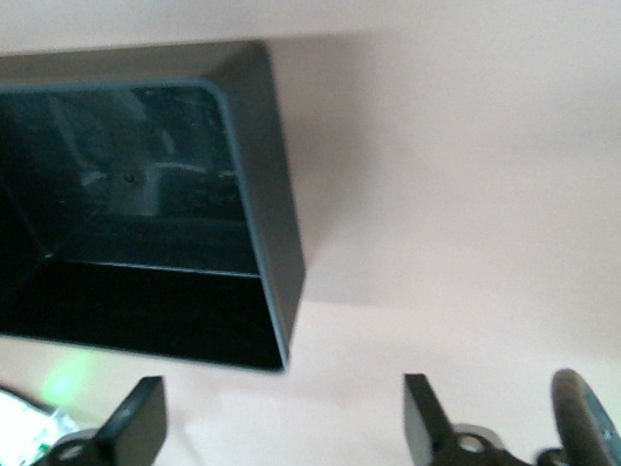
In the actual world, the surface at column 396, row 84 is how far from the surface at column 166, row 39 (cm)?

About 16.5 centimetres, straight-line.

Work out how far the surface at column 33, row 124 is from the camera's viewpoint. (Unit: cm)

Close to 38.1 centimetres.

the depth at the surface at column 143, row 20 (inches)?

Estimated at 12.3 inches.

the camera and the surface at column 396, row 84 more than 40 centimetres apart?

No.

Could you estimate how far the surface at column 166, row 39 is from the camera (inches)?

Estimated at 12.5 inches.

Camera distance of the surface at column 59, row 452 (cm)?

Roughly 10.7 centimetres from the viewpoint.

